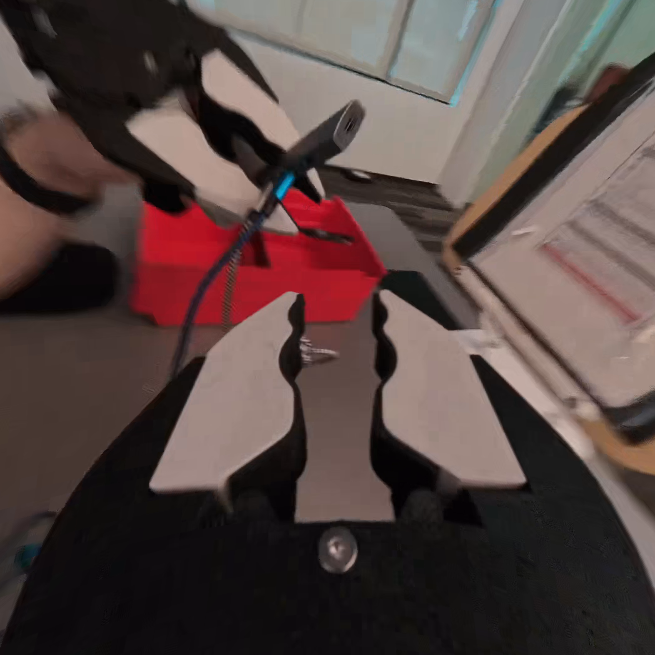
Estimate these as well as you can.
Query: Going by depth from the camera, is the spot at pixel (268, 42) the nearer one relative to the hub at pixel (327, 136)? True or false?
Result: false
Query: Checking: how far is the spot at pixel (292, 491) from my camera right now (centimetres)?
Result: 31.7 cm
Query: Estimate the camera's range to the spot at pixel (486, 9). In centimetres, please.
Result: 252.1 cm
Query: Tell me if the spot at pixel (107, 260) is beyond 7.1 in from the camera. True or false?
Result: true
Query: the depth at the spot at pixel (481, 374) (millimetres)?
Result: 86 mm
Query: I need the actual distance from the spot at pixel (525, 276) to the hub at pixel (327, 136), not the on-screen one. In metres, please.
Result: 0.322 m
